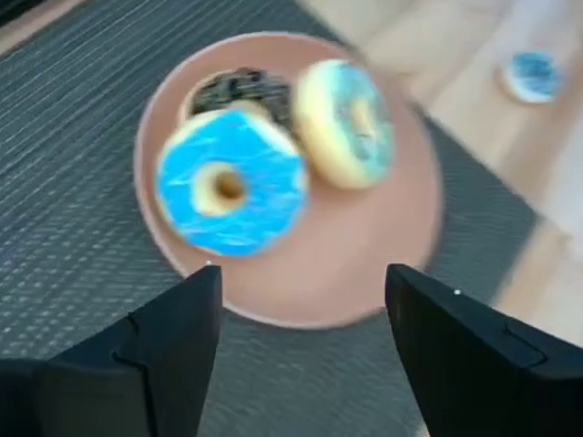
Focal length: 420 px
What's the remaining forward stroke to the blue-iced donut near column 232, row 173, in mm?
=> It's 110 millimetres.
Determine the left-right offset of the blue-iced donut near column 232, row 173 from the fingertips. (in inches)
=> About 1.2 inches to the left.
